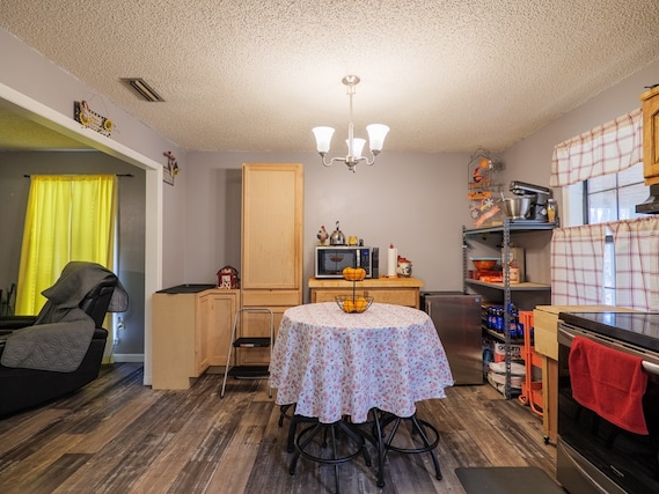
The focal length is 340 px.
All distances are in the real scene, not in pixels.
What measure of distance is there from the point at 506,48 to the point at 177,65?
1945 mm

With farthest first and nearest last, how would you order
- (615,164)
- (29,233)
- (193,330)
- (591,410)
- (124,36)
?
(29,233)
(193,330)
(615,164)
(124,36)
(591,410)

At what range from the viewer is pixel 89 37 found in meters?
1.84

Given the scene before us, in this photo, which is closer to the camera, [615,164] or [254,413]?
[615,164]

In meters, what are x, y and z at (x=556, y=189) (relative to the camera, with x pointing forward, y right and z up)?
(2.92, 1.93, 0.49)

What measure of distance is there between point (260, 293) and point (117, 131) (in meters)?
1.87

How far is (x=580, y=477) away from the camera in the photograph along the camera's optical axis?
1.64 meters

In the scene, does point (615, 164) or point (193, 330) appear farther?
point (193, 330)

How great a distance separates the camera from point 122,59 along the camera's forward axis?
2.06m

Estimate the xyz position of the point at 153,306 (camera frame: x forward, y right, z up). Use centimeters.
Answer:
(317, -164, -55)

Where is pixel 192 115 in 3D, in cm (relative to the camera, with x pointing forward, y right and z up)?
(290, -117, 113)

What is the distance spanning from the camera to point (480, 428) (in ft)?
7.95

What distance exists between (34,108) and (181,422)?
7.37 feet

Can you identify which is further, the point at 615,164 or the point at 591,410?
the point at 615,164

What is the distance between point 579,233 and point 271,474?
2655 millimetres

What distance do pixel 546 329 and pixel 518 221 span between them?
3.38 feet

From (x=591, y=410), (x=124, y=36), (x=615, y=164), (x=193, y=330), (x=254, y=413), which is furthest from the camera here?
(x=193, y=330)

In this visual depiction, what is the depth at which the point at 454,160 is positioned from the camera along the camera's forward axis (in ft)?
13.1

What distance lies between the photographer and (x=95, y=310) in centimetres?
304

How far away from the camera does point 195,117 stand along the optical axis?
116 inches

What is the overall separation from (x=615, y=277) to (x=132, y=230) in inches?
174

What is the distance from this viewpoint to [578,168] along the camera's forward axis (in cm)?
257

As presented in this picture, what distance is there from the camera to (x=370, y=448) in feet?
7.13
